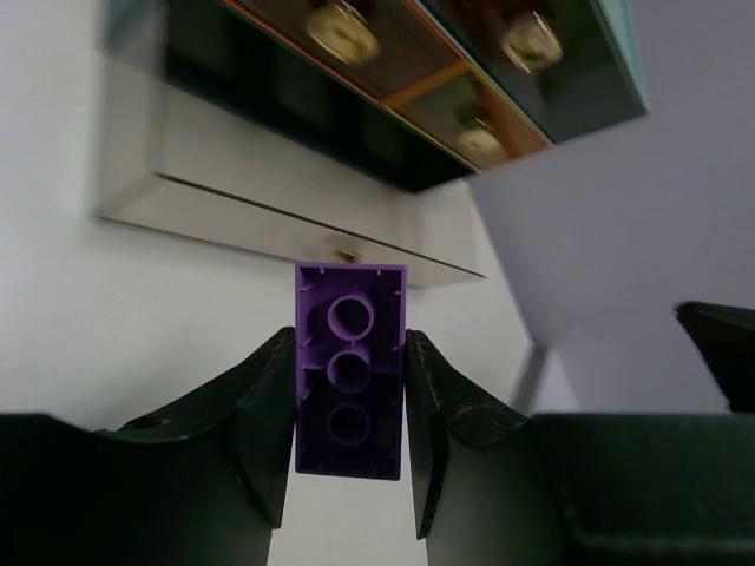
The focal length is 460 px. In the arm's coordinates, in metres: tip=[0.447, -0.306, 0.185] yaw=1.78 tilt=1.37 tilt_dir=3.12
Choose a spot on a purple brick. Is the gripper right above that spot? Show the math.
Purple brick: at (350, 368)
Spot straight below the gripper: (136, 392)
Gap right in the image ≈ -0.008 m (measured in the arm's xy plane; from this camera angle, the point appears right of the landing spot)
Gap up in the image ≈ -0.012 m (measured in the arm's xy plane; from this camera angle, the point appears above the landing spot)
Image right, in the arm's axes = (cos(yaw), sin(yaw)) = (cos(1.78), sin(1.78)) = (-0.208, 0.978)
Image up, in the arm's axes = (-sin(yaw), cos(yaw)) = (-0.978, -0.208)
Move = gap right × image right + gap up × image up = -0.008 × (-0.208, 0.978) + (-0.012) × (-0.978, -0.208) = (0.013, -0.005) m
Target = tip + move = (0.447, -0.306) + (0.013, -0.005) = (0.460, -0.311) m
Distance to move = √(0.013² + (-0.005)²) = 0.014 m
Lined up (within 0.02 m)? 0.014 < 0.02, so yes
